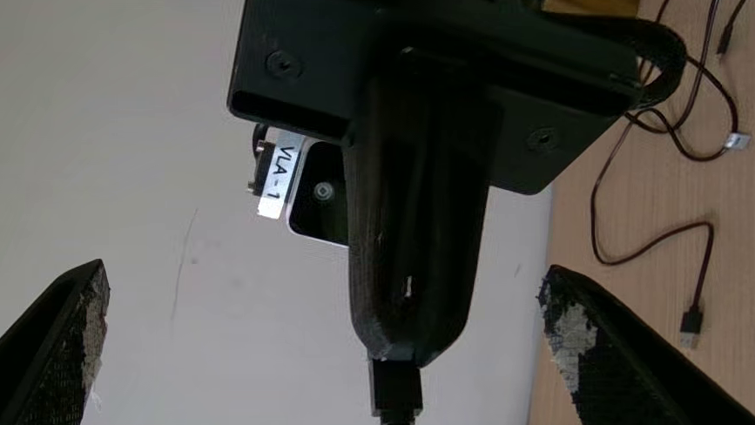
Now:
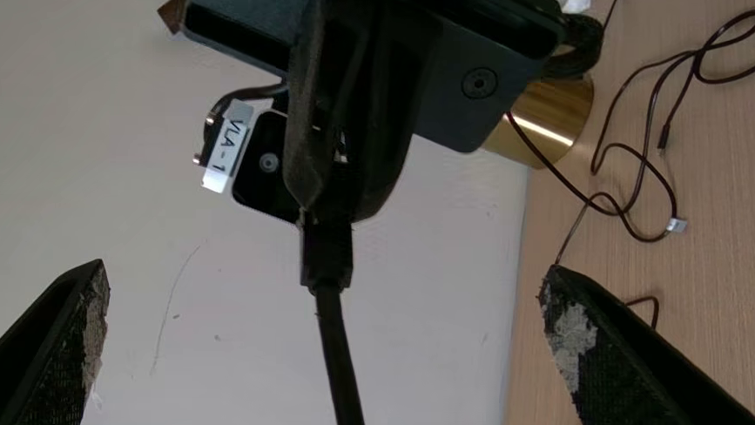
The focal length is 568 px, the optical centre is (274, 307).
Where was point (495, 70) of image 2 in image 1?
moved
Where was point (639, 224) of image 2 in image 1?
[692, 141]
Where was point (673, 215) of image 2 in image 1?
[733, 130]
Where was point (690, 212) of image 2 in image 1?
[754, 126]
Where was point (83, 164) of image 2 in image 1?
[84, 105]
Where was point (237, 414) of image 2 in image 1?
[261, 362]
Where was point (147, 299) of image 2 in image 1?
[162, 247]
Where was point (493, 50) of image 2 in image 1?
moved
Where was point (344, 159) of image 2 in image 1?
moved
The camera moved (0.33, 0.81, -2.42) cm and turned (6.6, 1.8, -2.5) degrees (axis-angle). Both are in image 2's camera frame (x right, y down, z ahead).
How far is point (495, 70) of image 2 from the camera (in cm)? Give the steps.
Same point in image 1: it moved, so can't triangulate
Depth by eye ≈ 15.9 cm
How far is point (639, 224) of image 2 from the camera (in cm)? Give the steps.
Same point in image 1: (692, 141)
Lens distortion: small
Corrected for the turn = (692, 141) rotated by (-6.6, -1.8, 2.5) degrees = (661, 230)
Disparity in x = 661 − 639 = 22 px
Pixels from centre = 661 − 274 = 387 px
Depth = (focal length × move right − pixels from centre × move ahead) / disparity = (568 × 0.33 − 387 × (-2.42)) / 22 = (187.44 − (-936.54)) / 22 = 1123.98 / 22 = 51.1 cm
